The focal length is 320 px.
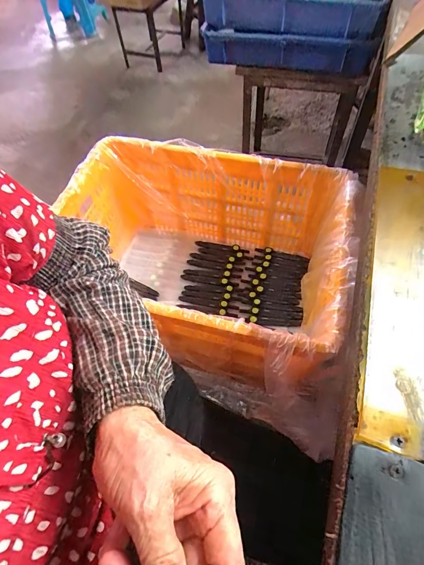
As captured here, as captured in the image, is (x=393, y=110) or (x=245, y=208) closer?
(x=393, y=110)

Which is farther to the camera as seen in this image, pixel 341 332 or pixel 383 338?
pixel 341 332

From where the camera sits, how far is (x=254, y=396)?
1.811 ft

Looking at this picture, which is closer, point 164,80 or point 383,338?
point 383,338

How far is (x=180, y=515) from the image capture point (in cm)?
18.3

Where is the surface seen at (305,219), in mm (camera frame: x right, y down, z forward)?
(197, -133, 677)

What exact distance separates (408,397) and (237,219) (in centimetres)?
56.8

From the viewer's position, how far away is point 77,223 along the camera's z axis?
0.34 meters

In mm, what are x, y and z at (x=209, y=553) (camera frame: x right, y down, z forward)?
(-2, 148, 176)

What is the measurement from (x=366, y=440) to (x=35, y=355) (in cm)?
23.2

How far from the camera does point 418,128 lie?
0.37 m

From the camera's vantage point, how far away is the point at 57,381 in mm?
232

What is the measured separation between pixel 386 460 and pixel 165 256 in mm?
658

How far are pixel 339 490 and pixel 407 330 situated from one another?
0.13 meters

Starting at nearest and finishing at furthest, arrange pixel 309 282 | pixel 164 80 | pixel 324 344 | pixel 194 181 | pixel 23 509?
pixel 23 509 < pixel 324 344 < pixel 309 282 < pixel 194 181 < pixel 164 80

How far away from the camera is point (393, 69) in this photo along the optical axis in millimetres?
438

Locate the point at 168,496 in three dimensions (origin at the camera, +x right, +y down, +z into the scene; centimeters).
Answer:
(-2.4, 12.0, 18.0)

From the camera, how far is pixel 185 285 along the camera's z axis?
741mm

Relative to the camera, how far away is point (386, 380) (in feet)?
0.77

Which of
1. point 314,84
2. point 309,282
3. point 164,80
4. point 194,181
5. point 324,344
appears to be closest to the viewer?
point 324,344

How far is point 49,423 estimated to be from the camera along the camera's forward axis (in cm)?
22.7

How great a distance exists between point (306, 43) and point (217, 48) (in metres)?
0.30

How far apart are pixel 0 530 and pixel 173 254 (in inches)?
25.48
